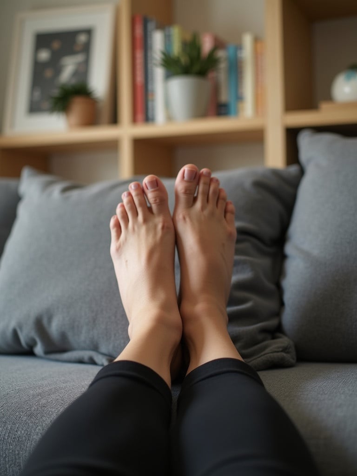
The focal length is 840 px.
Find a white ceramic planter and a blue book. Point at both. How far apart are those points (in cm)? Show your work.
White ceramic planter: pixel (187, 96), depth ≈ 181.4 cm
Blue book: pixel (149, 68), depth ≈ 189.3 cm
Offset in the image plane ≈ 11.4 cm
Depth offset = 189.3 − 181.4 = 7.9 cm
Total distance = √(offset in the image plane² + depth offset²) = √(11.4² + 7.9²) = 13.9 cm
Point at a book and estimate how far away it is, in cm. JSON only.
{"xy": [138, 69], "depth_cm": 189.5}
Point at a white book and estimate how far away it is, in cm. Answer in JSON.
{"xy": [159, 76], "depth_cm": 188.0}
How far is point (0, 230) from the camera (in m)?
1.54
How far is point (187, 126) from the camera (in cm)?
182.1
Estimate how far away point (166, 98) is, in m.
1.88
